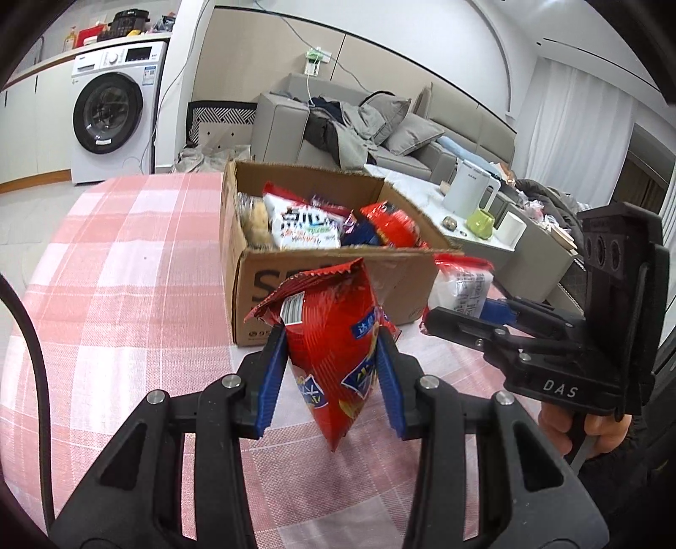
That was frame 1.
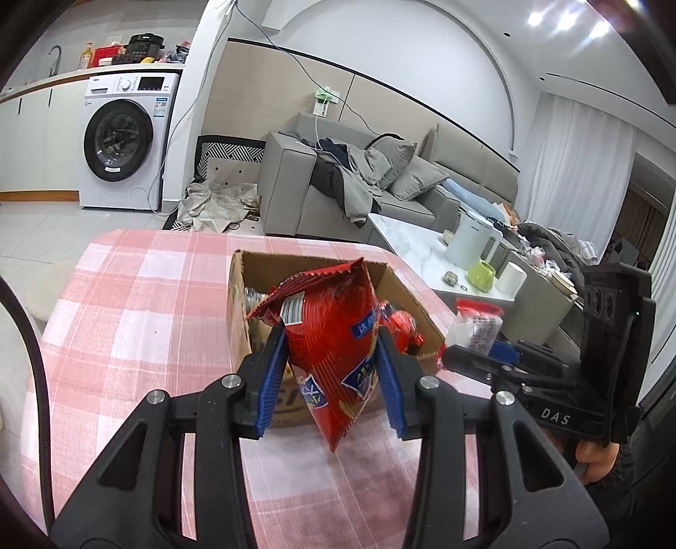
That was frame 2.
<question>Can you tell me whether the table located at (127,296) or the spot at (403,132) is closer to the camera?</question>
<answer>the table located at (127,296)</answer>
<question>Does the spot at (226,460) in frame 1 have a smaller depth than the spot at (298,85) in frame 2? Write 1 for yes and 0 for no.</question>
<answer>1</answer>
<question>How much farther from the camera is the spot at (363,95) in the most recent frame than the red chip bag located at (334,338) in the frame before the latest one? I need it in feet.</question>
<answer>7 ft</answer>
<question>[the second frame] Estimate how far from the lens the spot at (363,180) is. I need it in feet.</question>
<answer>6 ft</answer>
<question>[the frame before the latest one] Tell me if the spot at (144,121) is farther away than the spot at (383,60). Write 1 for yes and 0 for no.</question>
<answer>0</answer>
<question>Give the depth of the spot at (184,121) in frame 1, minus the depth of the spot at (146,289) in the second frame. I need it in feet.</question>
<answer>4 ft</answer>
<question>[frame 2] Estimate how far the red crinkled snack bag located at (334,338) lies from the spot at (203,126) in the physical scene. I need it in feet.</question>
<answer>9 ft</answer>
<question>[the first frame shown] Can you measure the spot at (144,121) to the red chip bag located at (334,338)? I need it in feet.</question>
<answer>6 ft</answer>
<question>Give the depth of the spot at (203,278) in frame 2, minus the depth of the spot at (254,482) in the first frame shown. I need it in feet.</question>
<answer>1 ft</answer>
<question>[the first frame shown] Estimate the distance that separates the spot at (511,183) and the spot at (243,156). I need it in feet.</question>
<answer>7 ft</answer>
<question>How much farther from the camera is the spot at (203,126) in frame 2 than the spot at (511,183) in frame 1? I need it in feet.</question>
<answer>2 ft</answer>
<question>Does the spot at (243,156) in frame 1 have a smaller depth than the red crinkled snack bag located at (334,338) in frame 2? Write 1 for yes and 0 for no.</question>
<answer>0</answer>
